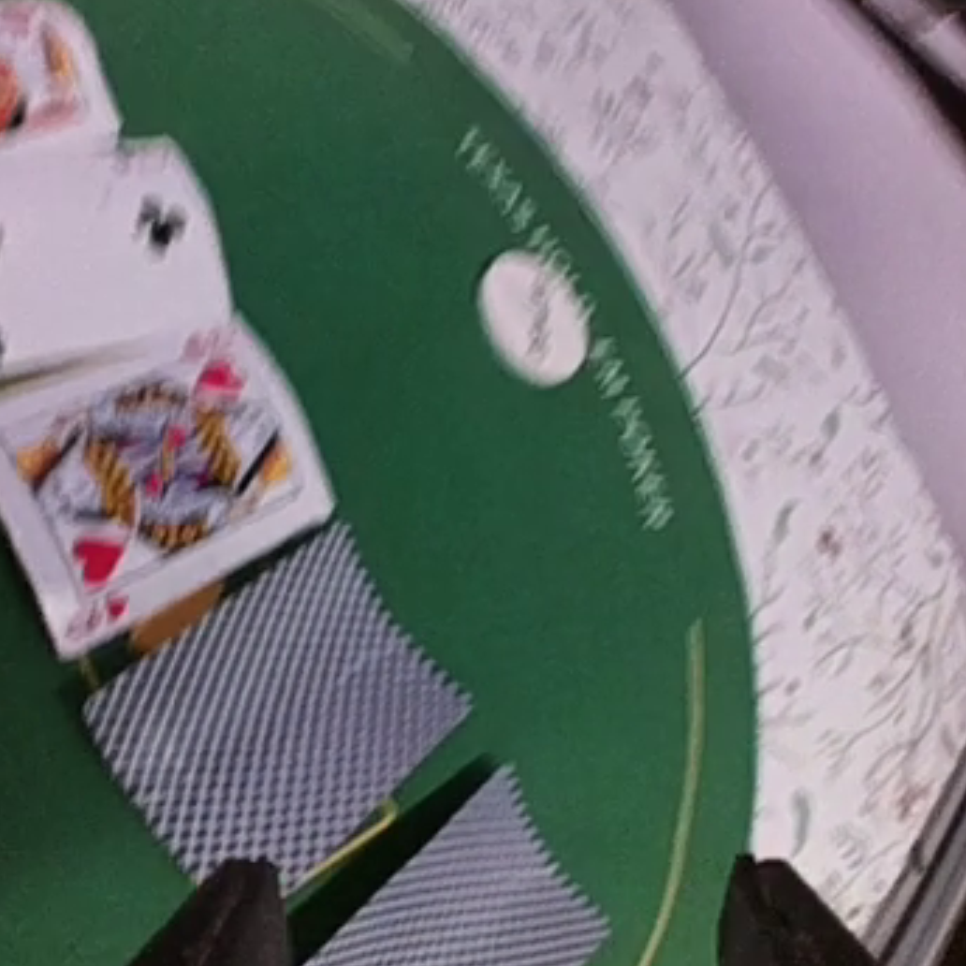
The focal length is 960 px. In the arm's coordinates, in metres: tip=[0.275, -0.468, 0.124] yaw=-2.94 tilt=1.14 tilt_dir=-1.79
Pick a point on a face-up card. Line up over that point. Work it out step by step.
Face-up card: pixel (51, 259)
Going straight down, the gripper lands at: (120, 895)
Offset right in the image ~ -0.046 m
Offset up in the image ~ 0.137 m
Image right, in the arm's axes = (cos(yaw), sin(yaw)) = (cos(-2.94), sin(-2.94)) = (-0.980, -0.200)
Image up, in the arm's axes = (-sin(yaw), cos(yaw)) = (0.200, -0.980)
Move = offset right * image right + offset up * image up = -0.046 * (-0.980, -0.200) + 0.137 * (0.200, -0.980) = (0.072, -0.125) m
New position = tip + move = (0.275, -0.468) + (0.072, -0.125) = (0.347, -0.593) m
Length of the move = sqrt(0.072**2 + (-0.125)**2) = 0.144 m
Lined up before moving (within 0.02 m)? 0.144 >= 0.02, so no
